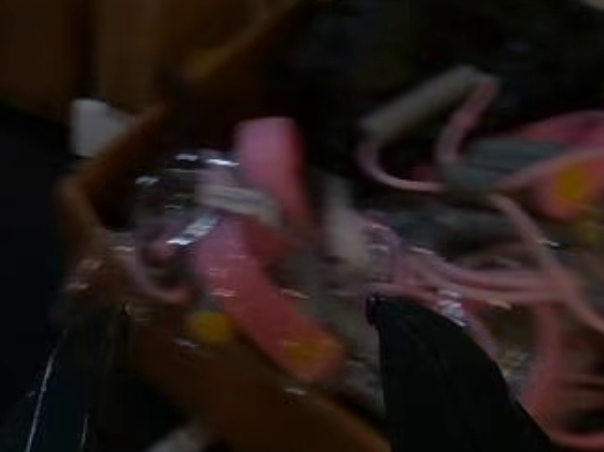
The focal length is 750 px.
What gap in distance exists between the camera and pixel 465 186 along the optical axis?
1.898 feet

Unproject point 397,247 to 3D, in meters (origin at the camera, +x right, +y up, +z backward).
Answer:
(0.072, -0.016, -0.601)

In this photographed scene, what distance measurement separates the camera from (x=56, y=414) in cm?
7.6

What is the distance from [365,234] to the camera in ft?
2.016

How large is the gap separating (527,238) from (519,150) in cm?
6.8

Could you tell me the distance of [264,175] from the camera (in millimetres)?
594

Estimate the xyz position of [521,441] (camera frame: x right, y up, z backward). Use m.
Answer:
(0.022, -0.022, -0.081)

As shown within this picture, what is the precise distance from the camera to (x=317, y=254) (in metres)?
0.580

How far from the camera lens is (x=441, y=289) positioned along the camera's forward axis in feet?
1.855

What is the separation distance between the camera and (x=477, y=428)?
81 mm

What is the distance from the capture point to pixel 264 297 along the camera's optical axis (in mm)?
523

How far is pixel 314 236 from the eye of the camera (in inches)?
23.29

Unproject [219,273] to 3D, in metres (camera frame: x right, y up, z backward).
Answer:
(-0.058, -0.033, -0.524)
